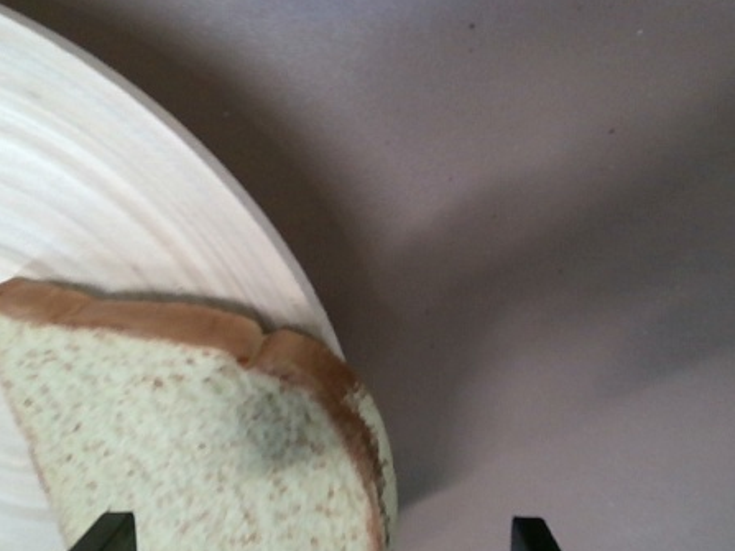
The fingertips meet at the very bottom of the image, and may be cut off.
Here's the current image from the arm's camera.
wrist-cam fingertip alignment to the plate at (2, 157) - 9.8 centimetres left, then 9.8 centimetres up.
fingertip centering move for the bread - 4.3 centimetres left, then 2.2 centimetres up.
the bread ahead of fingertips along the approach axis - 2.6 centimetres.
